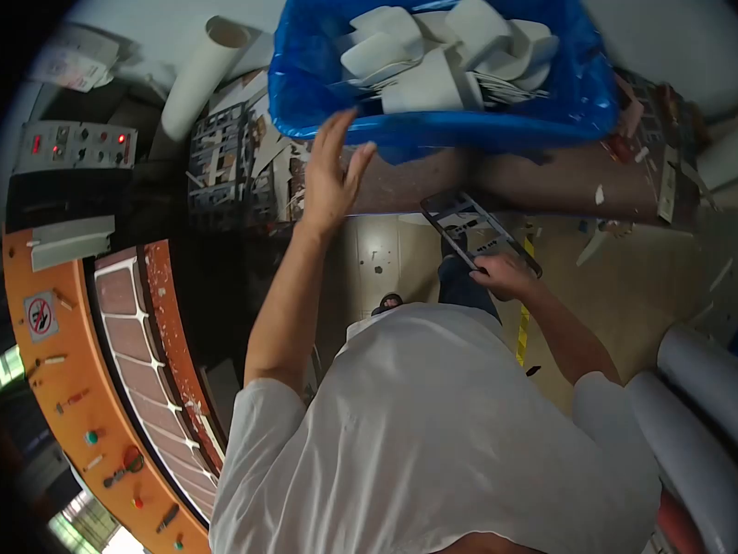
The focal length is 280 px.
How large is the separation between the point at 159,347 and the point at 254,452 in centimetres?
54.2

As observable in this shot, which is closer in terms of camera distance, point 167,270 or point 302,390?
point 302,390

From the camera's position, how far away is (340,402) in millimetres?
247

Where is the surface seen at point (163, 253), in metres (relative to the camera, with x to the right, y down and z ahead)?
(-0.455, -0.057, 0.500)

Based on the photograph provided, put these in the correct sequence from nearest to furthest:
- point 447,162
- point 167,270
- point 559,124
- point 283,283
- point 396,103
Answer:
point 283,283
point 559,124
point 167,270
point 396,103
point 447,162

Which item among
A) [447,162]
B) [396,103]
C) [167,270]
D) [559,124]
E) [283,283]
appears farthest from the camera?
[447,162]

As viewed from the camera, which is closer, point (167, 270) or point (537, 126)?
point (537, 126)

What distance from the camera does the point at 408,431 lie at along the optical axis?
7.46 inches

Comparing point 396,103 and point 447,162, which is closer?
point 396,103

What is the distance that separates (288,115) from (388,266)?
3.288 feet

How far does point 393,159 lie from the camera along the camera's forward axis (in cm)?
63.8

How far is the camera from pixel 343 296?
1.459m

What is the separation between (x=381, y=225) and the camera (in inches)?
54.21

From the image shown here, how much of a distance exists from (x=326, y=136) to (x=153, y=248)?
0.494 metres

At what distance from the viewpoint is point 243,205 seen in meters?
0.867

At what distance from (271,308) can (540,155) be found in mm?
764

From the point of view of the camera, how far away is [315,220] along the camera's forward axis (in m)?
0.342

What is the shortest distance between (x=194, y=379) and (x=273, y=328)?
42.3 centimetres

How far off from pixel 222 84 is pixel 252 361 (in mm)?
1074

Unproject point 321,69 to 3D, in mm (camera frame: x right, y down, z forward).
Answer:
(-128, -498, 542)

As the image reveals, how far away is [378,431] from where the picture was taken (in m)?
0.197

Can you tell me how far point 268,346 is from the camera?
0.326 meters

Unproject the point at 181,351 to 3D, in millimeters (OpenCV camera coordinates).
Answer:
(-452, 167, 547)
